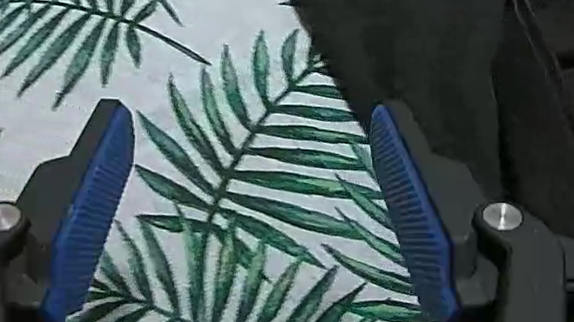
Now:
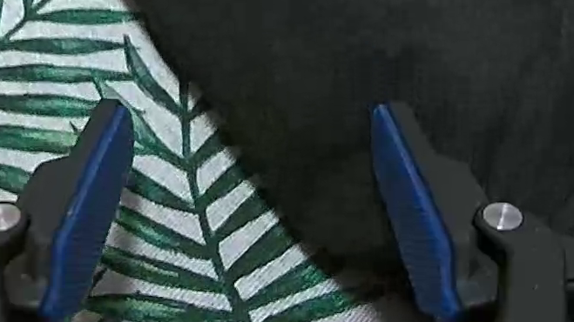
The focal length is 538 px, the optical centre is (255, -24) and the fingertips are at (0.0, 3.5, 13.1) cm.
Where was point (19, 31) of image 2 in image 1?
[286, 98]
